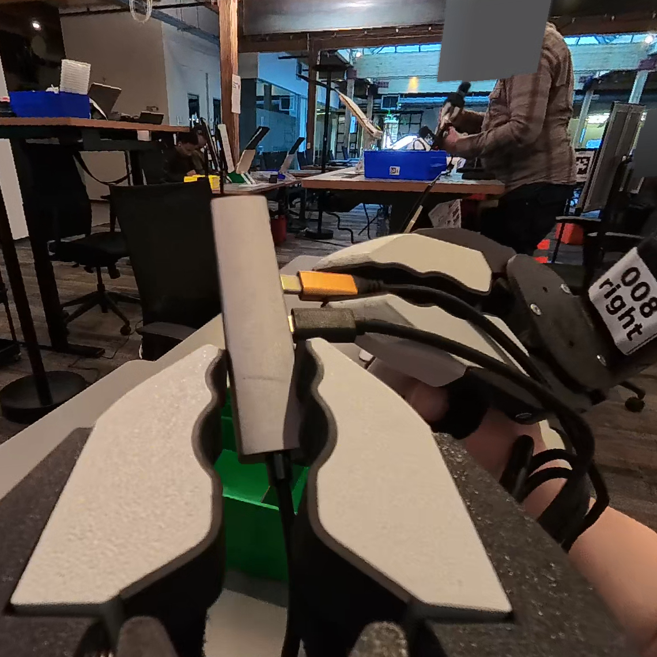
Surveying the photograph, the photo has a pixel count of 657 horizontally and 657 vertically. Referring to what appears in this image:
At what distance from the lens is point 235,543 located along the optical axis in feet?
1.352

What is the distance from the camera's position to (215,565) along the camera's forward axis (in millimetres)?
69

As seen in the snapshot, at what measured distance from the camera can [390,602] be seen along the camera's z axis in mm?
62

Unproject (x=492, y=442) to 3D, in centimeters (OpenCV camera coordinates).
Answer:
(7.4, 5.5, 22.3)

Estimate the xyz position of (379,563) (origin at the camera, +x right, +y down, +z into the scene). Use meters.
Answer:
(0.007, 0.035, 0.066)

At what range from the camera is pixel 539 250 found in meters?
4.230

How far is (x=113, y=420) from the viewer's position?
0.089m

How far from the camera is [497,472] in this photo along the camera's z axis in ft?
0.781

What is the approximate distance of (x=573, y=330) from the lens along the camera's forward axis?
0.231m

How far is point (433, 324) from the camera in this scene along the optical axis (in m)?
0.176

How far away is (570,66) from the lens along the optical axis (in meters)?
2.046

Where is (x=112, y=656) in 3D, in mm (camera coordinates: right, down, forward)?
(-29, 45, 55)
